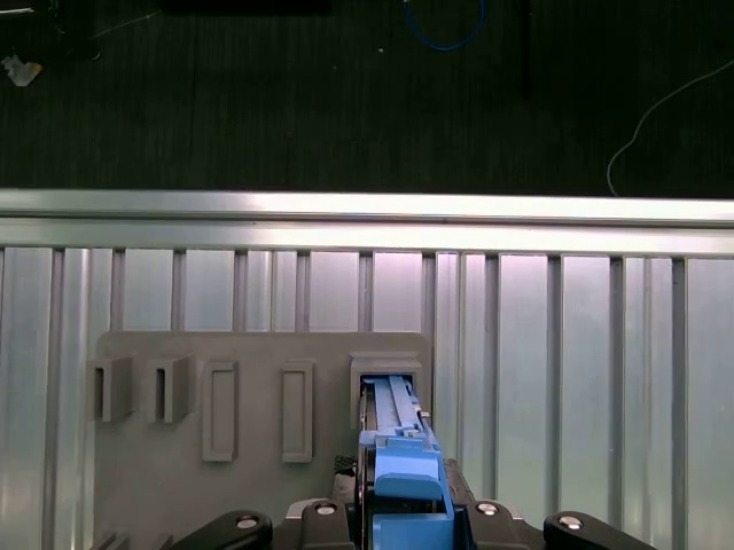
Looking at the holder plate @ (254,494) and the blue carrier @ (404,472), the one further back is the holder plate.
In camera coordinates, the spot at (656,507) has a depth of 28.3 centimeters.
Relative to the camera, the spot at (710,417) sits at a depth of 28.4 centimeters.
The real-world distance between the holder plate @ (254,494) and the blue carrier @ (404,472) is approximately 19.3 centimeters.
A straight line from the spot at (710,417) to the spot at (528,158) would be 93.9 centimeters long.
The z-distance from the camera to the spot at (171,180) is 111.7 centimeters.
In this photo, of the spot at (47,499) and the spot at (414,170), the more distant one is the spot at (414,170).
